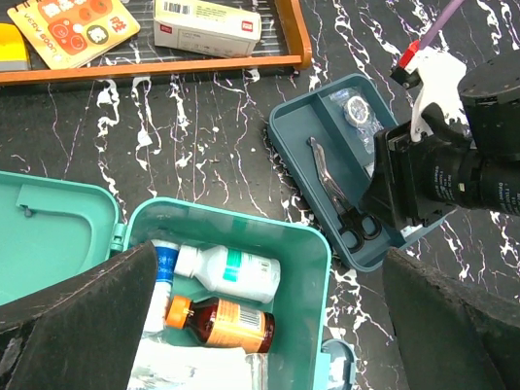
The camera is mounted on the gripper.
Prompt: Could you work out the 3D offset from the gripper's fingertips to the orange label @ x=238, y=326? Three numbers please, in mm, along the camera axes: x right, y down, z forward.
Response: [-29, 90, 199]

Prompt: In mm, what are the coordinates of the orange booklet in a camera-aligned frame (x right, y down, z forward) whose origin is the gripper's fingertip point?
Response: [-211, -214, 252]

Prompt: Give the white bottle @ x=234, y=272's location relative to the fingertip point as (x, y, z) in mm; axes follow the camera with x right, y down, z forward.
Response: [-33, 43, 209]

